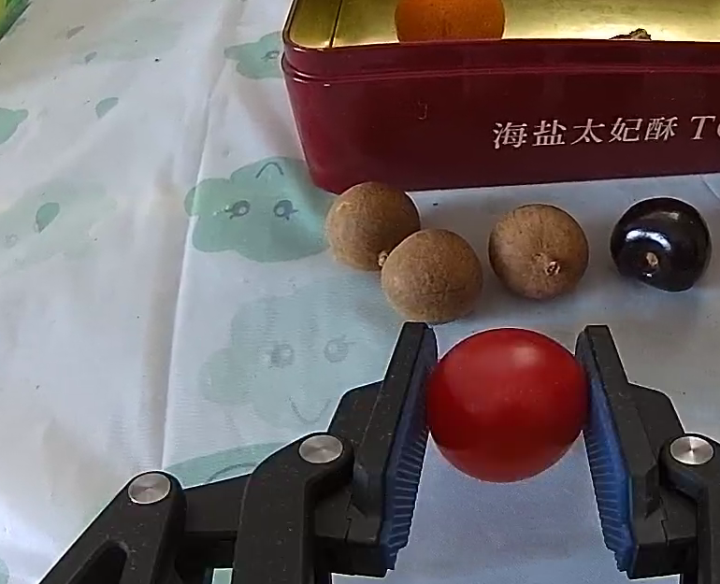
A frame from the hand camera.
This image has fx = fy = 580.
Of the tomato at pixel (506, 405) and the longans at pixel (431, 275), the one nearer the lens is the tomato.
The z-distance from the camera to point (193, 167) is 200 mm.
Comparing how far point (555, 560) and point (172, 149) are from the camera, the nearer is point (555, 560).
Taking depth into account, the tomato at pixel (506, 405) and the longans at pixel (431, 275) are 46 mm apart.
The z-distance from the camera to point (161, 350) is 158 mm.
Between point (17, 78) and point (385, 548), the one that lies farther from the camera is point (17, 78).
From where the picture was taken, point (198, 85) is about 231 mm away.
